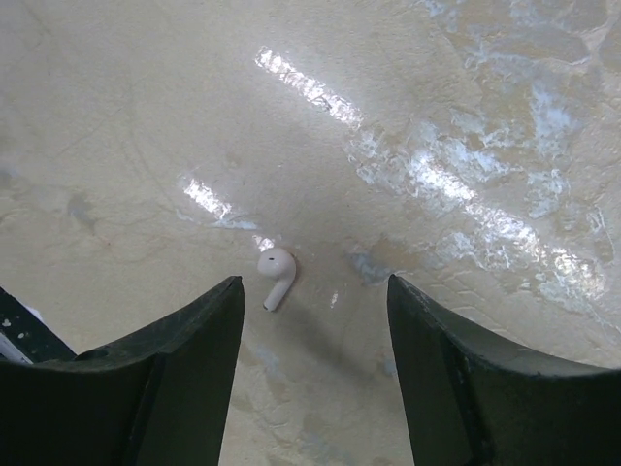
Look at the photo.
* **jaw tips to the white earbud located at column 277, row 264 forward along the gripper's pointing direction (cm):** 2.6
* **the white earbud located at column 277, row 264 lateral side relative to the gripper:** left
